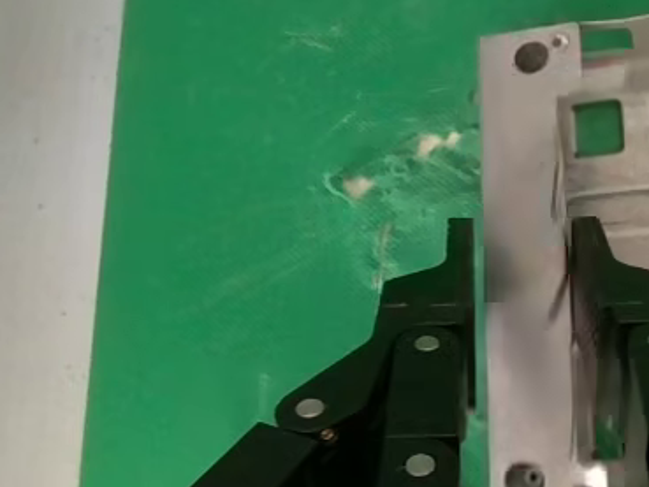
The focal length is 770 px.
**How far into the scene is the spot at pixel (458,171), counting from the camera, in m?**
0.217 meters

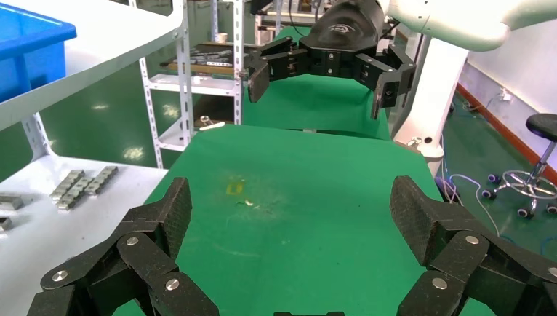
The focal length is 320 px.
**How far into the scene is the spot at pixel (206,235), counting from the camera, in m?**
0.523 meters

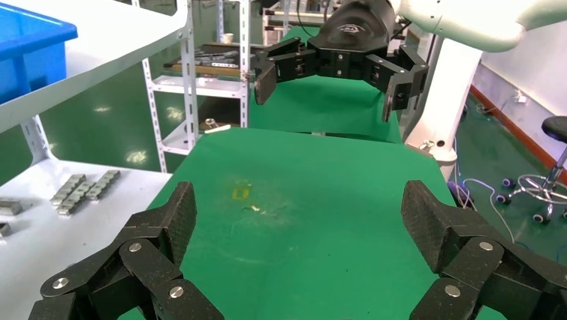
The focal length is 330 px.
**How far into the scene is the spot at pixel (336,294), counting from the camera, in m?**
0.458 meters

